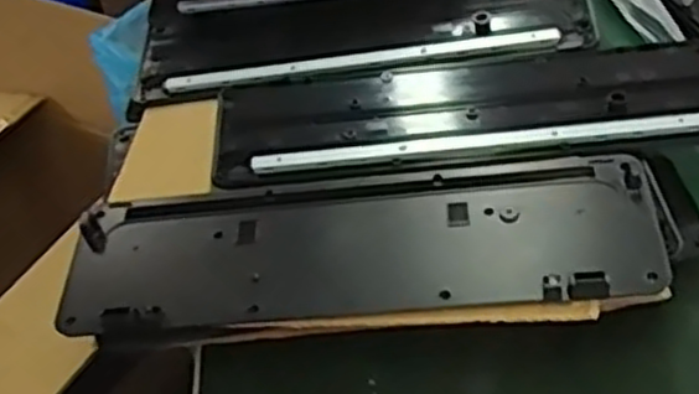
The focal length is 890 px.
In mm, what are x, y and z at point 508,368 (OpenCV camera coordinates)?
(94, 102, 530)

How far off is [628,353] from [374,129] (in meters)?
0.222

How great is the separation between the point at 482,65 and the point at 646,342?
0.774 ft

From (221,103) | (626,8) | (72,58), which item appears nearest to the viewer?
(221,103)

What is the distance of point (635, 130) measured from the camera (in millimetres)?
590

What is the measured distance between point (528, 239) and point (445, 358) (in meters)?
0.087

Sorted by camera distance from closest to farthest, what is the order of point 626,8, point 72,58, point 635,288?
point 635,288 < point 626,8 < point 72,58

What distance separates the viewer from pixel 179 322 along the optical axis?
0.523 m

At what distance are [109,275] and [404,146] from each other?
208mm

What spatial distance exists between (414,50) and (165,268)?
9.99 inches

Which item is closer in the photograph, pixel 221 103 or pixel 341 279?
pixel 341 279

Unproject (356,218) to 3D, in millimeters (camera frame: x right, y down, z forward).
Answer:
(4, 14, 560)

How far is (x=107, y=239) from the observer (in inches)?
22.91

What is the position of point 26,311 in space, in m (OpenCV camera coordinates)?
(-0.375, 0.133, 1.039)

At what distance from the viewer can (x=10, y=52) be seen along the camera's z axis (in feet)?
4.239

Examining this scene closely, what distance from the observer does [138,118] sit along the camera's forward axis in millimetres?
706

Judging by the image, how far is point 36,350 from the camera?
102.4cm

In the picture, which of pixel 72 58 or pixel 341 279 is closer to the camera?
pixel 341 279

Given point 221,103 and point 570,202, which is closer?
point 570,202

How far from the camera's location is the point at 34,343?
102.6 cm

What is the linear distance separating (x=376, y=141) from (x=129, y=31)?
414 mm

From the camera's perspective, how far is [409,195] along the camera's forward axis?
0.566 metres

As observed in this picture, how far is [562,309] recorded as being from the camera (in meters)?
0.497
